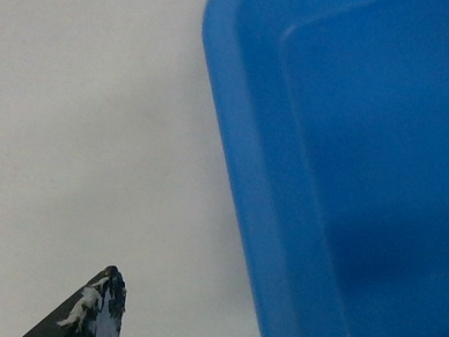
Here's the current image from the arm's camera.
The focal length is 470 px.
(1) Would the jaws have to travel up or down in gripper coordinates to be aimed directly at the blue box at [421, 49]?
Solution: Shift up.
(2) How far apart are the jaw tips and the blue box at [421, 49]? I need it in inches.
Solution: My estimate: 4.8 inches.
